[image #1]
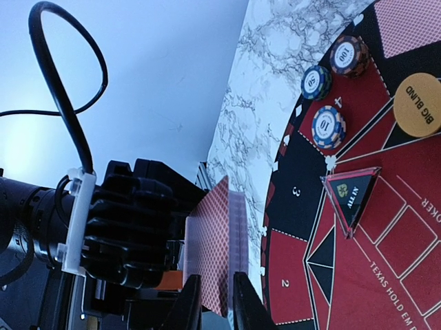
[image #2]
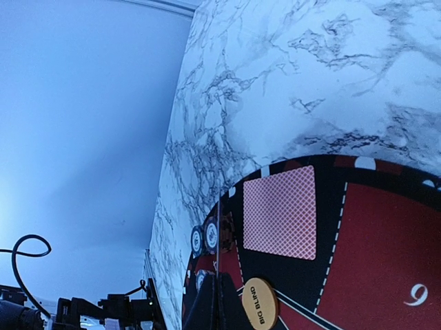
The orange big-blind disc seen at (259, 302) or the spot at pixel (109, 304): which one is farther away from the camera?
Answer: The spot at pixel (109, 304)
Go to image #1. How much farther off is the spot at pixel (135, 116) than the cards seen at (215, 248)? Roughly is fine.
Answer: 0.49 m
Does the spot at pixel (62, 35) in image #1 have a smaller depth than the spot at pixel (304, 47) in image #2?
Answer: No
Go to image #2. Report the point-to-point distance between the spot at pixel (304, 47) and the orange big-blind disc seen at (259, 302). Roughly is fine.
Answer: 0.21 m
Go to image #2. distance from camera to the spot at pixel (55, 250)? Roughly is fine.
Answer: 0.60 m
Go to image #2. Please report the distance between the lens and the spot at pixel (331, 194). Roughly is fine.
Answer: 0.13 m
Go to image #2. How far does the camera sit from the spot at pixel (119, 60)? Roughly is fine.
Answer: 0.52 m
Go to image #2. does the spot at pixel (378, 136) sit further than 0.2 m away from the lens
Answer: No
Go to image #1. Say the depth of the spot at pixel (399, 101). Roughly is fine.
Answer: 0.14 m
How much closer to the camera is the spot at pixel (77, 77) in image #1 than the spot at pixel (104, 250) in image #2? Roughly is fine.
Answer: 0.16 m
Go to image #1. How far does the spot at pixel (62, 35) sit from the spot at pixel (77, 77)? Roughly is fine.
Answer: 0.12 m
